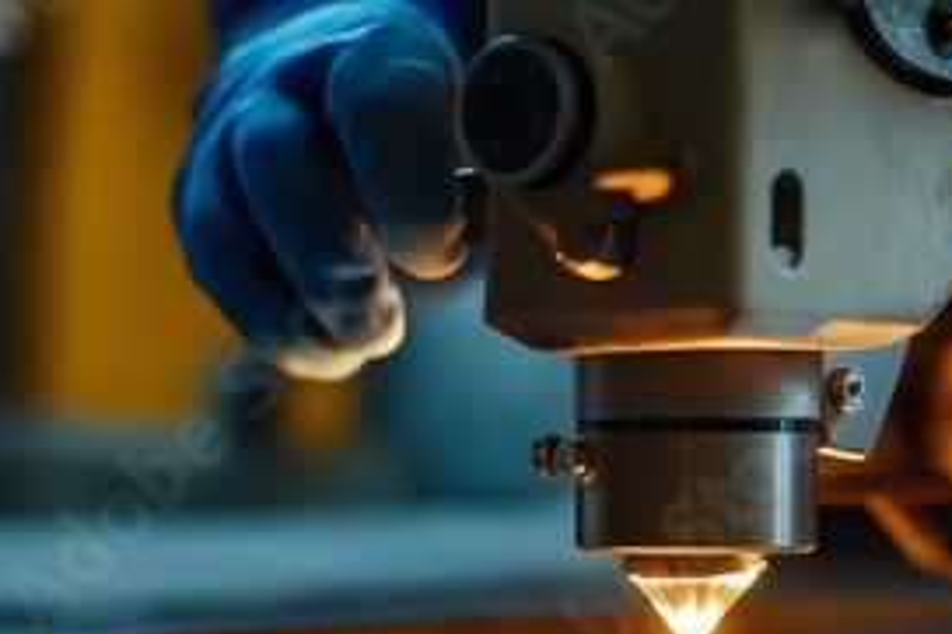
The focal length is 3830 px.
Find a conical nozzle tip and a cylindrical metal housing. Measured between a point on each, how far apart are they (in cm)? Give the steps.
Conical nozzle tip: pixel (694, 597), depth ≈ 106.2 cm
Cylindrical metal housing: pixel (701, 453), depth ≈ 101.0 cm
Gap in the image plane ≈ 3.9 cm
Depth gap = 106.2 − 101.0 = 5.2 cm
Distance = √(gap in the image plane² + depth gap²) = √(3.9² + 5.2²) = 6.5 cm
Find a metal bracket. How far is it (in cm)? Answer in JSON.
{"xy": [866, 401], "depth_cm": 105.9}
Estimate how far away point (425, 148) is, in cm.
110.7
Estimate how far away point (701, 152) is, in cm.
95.3
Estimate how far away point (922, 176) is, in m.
1.004
